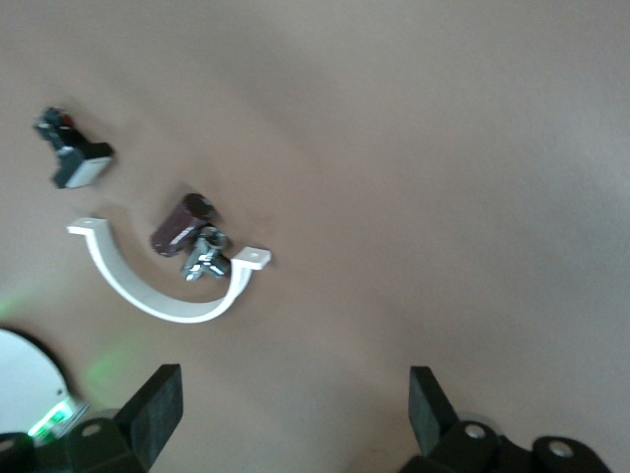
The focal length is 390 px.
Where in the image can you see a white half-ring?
[158,293]

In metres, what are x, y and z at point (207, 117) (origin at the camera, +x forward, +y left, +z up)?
(0.307, 0.085, 0.095)

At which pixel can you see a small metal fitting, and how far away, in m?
(206, 263), 0.351 m

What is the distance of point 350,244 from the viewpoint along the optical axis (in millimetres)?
324

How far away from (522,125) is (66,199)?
1.336 ft

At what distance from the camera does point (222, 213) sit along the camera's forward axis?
34.4cm

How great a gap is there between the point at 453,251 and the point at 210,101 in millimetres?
224

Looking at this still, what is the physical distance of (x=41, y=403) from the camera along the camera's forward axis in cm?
49.7

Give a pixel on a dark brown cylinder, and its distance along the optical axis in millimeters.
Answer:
(180, 222), 331 millimeters

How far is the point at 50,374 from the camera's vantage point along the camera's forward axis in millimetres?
501

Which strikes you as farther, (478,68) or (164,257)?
(164,257)

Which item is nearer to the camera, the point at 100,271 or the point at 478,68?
the point at 478,68

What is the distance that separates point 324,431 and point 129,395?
0.264 metres

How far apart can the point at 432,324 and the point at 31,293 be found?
461 millimetres

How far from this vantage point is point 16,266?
44.6cm

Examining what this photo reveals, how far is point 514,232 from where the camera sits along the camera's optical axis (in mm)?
285

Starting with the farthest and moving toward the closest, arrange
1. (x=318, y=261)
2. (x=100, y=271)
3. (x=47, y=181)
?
(x=100, y=271), (x=47, y=181), (x=318, y=261)

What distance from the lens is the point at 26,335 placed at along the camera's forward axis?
1.645ft

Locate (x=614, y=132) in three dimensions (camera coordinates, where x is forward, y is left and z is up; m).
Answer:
(0.241, -0.190, 0.066)

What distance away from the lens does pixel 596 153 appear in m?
0.249
